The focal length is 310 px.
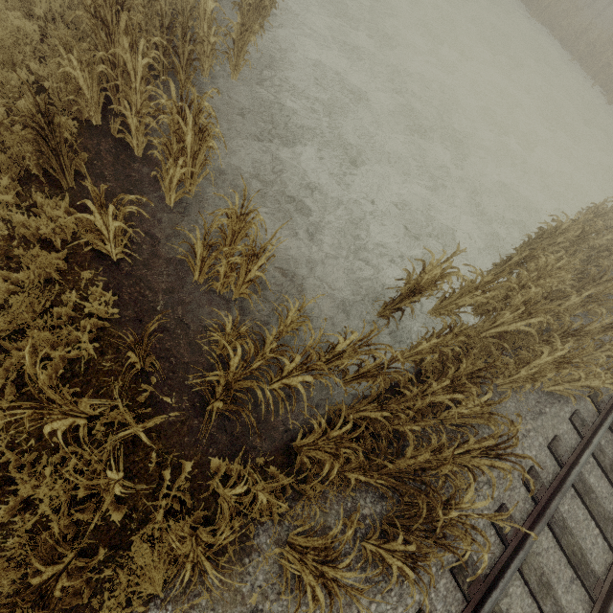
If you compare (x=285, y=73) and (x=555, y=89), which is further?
(x=555, y=89)

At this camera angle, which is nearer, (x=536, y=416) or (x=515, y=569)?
(x=515, y=569)

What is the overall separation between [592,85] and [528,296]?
85.9 feet

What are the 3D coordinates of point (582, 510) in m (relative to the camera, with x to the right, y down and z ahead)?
(4.91, 3.62, 5.45)

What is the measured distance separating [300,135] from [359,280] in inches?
158

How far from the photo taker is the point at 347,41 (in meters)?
10.3

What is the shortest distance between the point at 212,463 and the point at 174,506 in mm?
613

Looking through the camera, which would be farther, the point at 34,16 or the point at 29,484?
the point at 34,16

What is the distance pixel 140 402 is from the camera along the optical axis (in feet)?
13.4

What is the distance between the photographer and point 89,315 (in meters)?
4.25

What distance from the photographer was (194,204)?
561cm

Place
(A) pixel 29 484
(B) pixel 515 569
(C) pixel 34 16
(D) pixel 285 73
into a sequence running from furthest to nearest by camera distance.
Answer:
(D) pixel 285 73
(C) pixel 34 16
(B) pixel 515 569
(A) pixel 29 484

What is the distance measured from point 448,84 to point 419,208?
8.05 metres

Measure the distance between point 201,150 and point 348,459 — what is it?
17.2 ft

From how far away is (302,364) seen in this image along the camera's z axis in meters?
3.77

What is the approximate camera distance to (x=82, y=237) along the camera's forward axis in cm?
430

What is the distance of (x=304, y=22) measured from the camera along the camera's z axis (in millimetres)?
9617

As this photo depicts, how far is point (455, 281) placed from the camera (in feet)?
25.7

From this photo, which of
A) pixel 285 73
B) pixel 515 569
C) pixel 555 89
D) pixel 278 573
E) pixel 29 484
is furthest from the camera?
pixel 555 89

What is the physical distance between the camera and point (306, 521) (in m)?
3.88

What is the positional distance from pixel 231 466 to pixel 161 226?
3.93 m

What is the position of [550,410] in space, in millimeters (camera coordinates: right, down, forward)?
(4890, 2085, 6148)

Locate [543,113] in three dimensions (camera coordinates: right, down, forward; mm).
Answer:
(12556, -10223, 16234)
